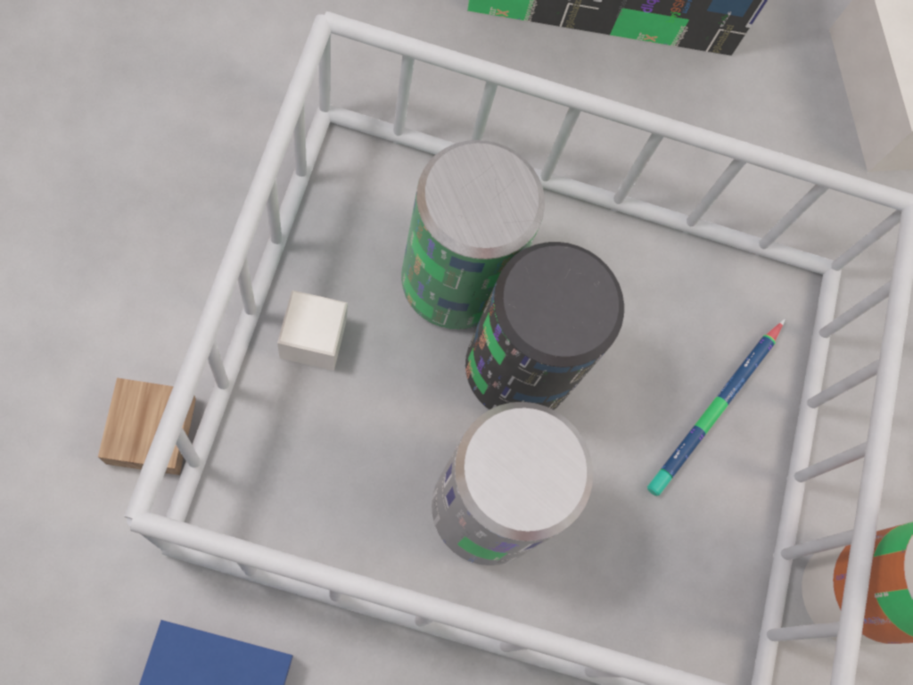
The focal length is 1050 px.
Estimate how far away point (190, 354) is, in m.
0.502
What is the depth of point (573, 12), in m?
0.694
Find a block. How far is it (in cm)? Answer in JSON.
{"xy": [137, 425], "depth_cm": 57.6}
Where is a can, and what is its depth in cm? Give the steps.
Pixel: (544, 325)
Endpoints: (486, 307), (601, 356)
Size in pixels = sqrt((601 - 486)^2 + (356 - 307)^2) = 125 px
Real size ≈ 6.2 cm
Depth = focal length * real size / size in pixels = 1050 * 6.2 / 125 = 52.1 cm
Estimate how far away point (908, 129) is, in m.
0.654
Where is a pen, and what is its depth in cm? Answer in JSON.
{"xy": [713, 411], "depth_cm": 63.1}
